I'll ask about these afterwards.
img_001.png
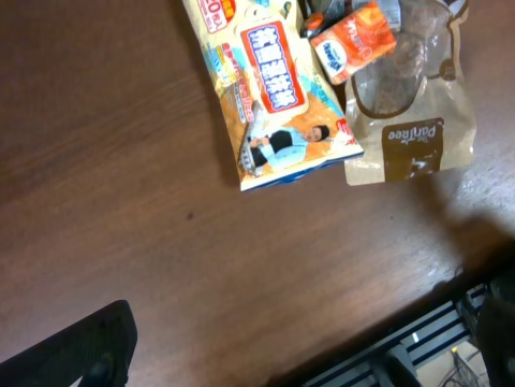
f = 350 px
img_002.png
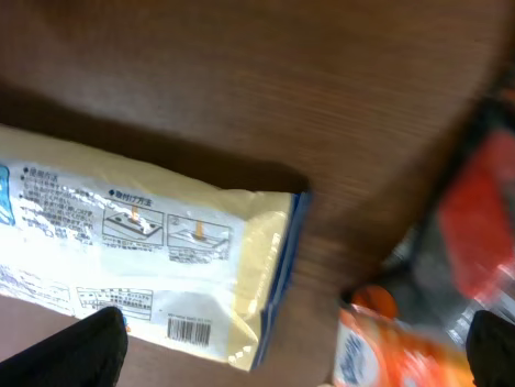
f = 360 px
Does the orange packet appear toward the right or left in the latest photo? right
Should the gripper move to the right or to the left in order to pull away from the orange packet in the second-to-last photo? left
